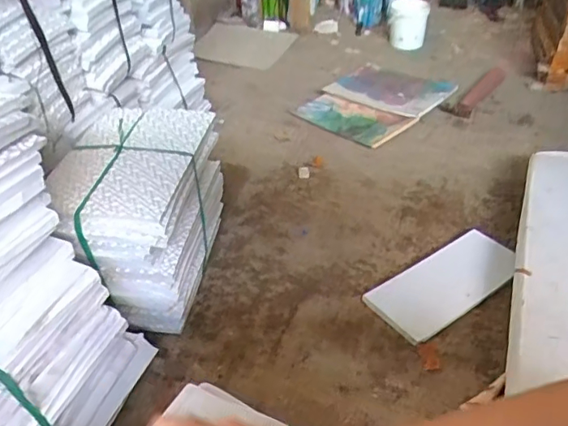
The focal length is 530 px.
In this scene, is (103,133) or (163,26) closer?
(103,133)

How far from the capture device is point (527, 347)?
709 millimetres

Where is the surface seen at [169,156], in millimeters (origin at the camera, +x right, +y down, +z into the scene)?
(-165, -82, 765)

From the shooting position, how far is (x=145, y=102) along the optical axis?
1.07m

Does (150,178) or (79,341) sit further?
(150,178)

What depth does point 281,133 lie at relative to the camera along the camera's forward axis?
1.30m

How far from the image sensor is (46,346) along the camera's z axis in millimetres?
555

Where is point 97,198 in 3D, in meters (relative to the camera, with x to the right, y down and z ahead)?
(-0.245, -0.019, 0.698)

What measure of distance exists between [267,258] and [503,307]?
399 millimetres

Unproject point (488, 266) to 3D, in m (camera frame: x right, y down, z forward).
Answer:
(0.343, 0.090, 0.885)

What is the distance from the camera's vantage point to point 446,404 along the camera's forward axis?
2.305 ft

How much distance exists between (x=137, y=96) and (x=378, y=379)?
69.1cm

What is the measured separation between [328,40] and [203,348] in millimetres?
1367

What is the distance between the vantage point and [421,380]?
0.73 m

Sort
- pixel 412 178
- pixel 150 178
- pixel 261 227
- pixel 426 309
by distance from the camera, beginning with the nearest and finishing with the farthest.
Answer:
pixel 150 178 < pixel 426 309 < pixel 261 227 < pixel 412 178

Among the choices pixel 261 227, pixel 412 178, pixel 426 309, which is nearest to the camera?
pixel 426 309

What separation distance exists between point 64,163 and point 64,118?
137 mm

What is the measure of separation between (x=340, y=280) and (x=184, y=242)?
0.28m

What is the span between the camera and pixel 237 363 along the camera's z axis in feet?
2.54

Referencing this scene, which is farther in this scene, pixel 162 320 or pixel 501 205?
pixel 501 205

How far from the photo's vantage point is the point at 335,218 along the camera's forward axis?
1.03m

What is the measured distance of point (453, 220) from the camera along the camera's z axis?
99.6 cm

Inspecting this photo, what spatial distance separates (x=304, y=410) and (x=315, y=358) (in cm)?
8.9
